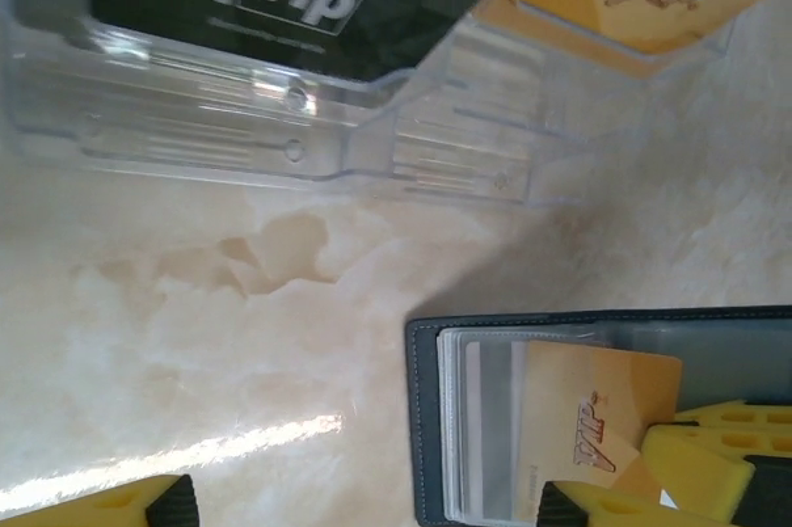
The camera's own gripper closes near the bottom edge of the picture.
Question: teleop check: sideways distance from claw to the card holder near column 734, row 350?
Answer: 13.8 cm to the right

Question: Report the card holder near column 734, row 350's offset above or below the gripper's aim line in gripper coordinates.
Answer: 2.4 cm down

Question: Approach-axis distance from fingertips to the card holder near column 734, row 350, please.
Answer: about 9.8 cm

